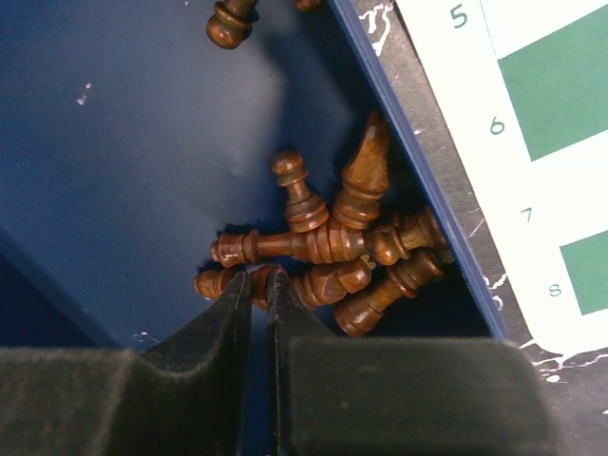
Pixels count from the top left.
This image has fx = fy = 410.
Question: Compute the depth of the surface at (x=465, y=65) in camera coordinates.
A: 76 mm B: 128 mm
Answer: B

Question: Compute the depth of the surface at (x=486, y=145) in camera coordinates.
A: 66 mm B: 141 mm C: 31 mm
Answer: B

Question: Compute the depth of the surface at (x=580, y=207) in camera coordinates.
A: 294 mm B: 75 mm C: 149 mm
Answer: C

Question: Compute the depth of the surface at (x=501, y=260) in camera coordinates.
A: 481 mm B: 163 mm C: 233 mm D: 335 mm
Answer: B

Question: Compute the depth of the surface at (x=378, y=369) in camera coordinates.
A: 73 mm B: 33 mm C: 15 mm
Answer: B

